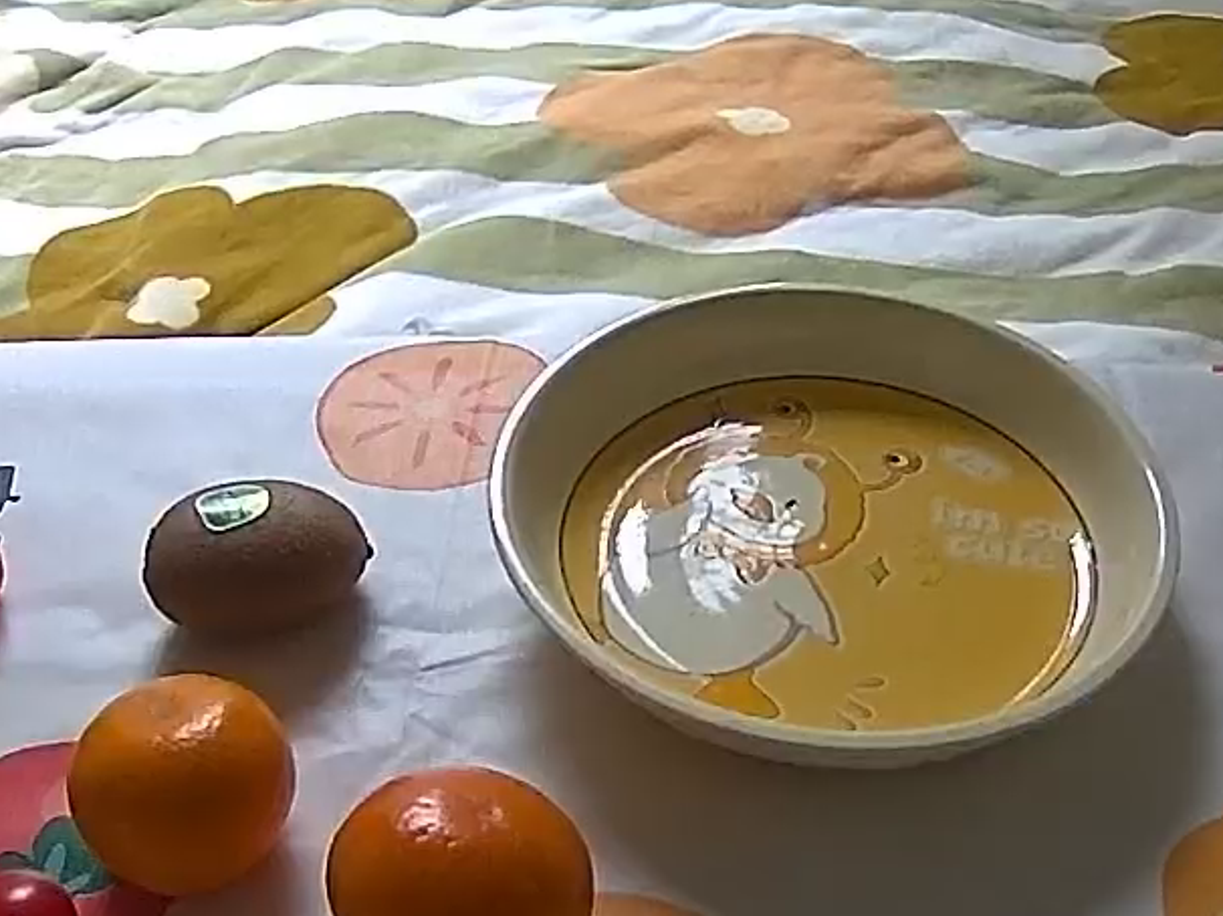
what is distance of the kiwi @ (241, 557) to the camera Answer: 41.3 cm.
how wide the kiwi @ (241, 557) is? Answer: Around 4.4 cm across.
